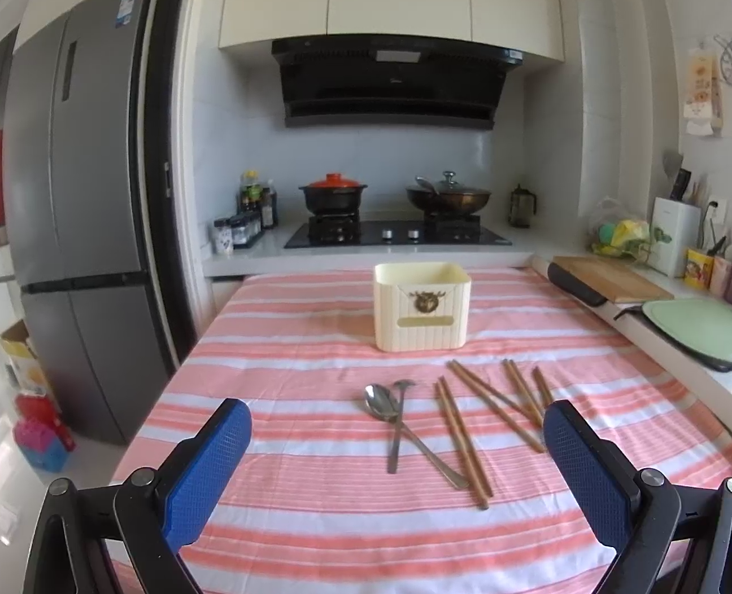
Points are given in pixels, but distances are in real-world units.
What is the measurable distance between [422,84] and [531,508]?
138.0 cm

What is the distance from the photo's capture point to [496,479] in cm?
32.6

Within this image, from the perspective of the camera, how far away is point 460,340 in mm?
592

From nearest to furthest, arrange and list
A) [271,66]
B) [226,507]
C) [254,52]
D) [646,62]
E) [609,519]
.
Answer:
[609,519], [226,507], [646,62], [254,52], [271,66]

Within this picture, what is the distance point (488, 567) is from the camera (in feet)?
0.735

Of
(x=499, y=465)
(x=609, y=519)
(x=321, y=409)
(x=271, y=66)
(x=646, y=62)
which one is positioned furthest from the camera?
(x=271, y=66)

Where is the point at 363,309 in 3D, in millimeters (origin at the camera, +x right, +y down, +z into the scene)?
(-6, 28, 762)

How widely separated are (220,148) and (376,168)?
2.205 feet

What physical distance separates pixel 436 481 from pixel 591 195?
1144 mm

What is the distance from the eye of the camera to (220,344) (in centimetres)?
62.6

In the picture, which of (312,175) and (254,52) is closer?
(254,52)

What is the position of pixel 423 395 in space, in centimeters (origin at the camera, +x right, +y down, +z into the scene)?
(8.1, 14.1, 48.0)

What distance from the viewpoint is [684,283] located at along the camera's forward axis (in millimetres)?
747

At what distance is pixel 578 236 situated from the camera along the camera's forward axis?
1070mm

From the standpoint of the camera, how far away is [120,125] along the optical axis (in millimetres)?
754

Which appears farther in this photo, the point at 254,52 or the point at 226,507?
the point at 254,52

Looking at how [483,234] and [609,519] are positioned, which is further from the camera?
[483,234]

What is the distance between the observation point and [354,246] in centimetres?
107.1

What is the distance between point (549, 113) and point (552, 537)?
1433 millimetres

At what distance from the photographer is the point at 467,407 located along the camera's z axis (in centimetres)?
45.2

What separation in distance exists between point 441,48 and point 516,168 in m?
0.717

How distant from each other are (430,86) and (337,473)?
4.406 ft

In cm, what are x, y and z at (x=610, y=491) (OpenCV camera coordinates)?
(5.8, 4.7, 5.9)
